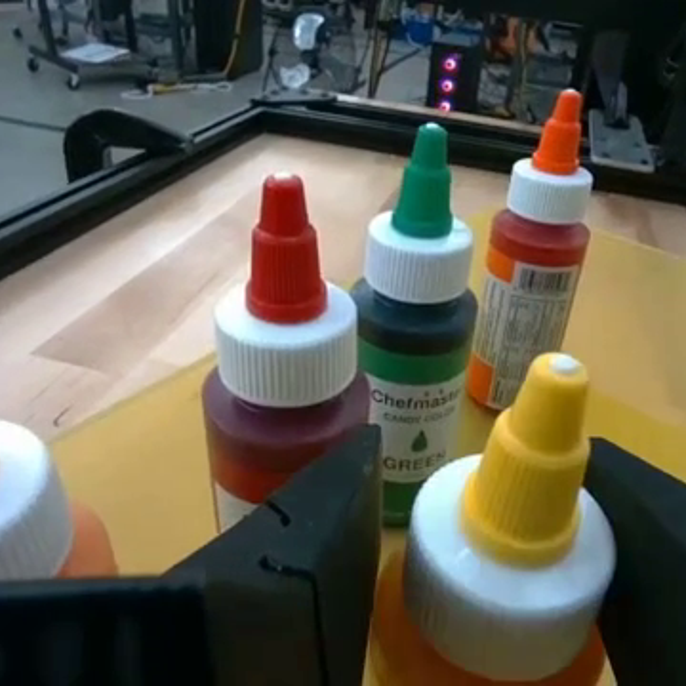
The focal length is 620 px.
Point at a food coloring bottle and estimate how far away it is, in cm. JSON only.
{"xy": [540, 235], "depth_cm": 20.5}
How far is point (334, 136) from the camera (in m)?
0.524
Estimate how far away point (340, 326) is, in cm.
11.6
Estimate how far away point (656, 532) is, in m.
0.073
